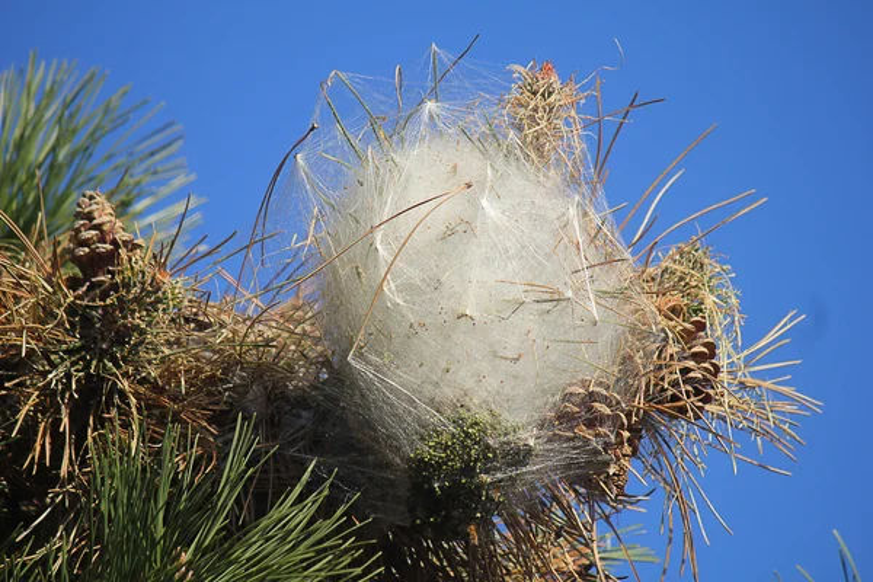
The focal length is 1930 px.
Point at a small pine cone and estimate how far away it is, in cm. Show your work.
Location: (98, 239)
Edges: (93, 191), (102, 282)
Apparent span = √((102 - 93)² + (282 - 191)²) = 91 px
Physical span ≈ 5.3 cm
Depth = focal length · physical span / apparent span = 1930 · 5.3 / 91 = 112.4 cm
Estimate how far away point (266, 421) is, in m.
1.17
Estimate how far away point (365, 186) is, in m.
1.16
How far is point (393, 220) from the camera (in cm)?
113.3
